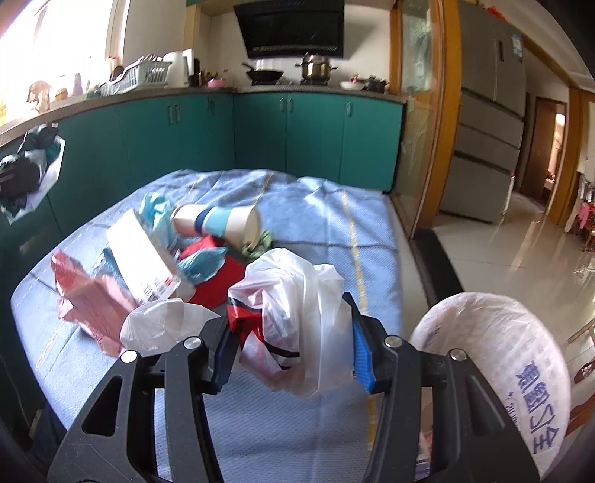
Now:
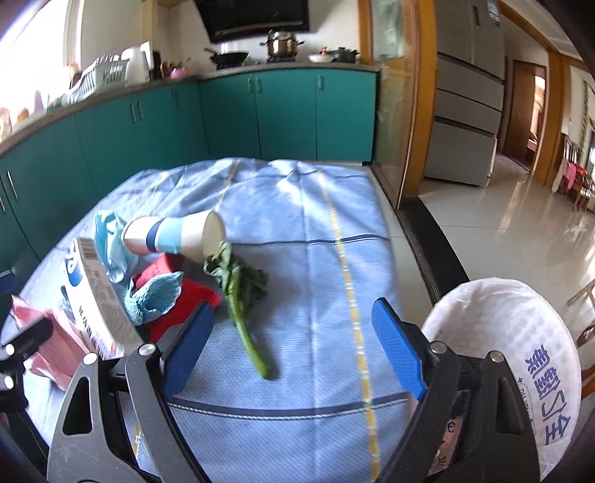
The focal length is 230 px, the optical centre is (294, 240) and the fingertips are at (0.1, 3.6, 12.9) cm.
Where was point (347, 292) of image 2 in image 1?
[358, 286]
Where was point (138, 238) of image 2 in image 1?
[188, 219]
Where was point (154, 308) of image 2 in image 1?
[198, 273]
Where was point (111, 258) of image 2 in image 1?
[155, 234]
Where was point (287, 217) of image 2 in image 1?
[312, 224]
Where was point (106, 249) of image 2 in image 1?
[152, 225]
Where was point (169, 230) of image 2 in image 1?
[216, 216]
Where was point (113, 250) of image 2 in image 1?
[159, 227]
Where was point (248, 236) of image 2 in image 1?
[278, 235]
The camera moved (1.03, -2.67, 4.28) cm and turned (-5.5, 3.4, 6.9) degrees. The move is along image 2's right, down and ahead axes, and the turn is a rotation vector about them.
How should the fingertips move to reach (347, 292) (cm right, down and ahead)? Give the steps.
Same point in image 1: (358, 286)
Lens distortion: small
Without the rotation = (358, 286) rotated by (5.5, -3.4, -6.9) degrees = (346, 256)
Disparity in y = 256 − 292 = -36 px
Pixels from centre = 256 − 240 = 16 px
Depth = (focal length × move down − pixels from centre × move ahead) / disparity = (230 × (-2.67) − 16 × 4.28) / (-36) = (-614.1 − 68.48) / (-36) = -682.58 / (-36) = 19.0 cm
Right of the camera ≈ 4.5 cm
Down from the camera ≈ 4.4 cm
From the fingertips = (right, down, depth) − fingertips = (4.5, 4.4, 19.0) − (0.1, 3.6, 12.9) = (4.4, 0.8, 6.1) cm
Between the fingers? no
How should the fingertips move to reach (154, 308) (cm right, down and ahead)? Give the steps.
Same point in image 1: (198, 273)
Lens distortion: too large to triangulate
Depth by eye ≈ 13.9 cm
Right of the camera ≈ -10.2 cm
Down from the camera ≈ 4.9 cm
From the fingertips = (right, down, depth) − fingertips = (-10.2, 4.9, 13.9) − (0.1, 3.6, 12.9) = (-10.3, 1.3, 1.0) cm
Between the fingers? no
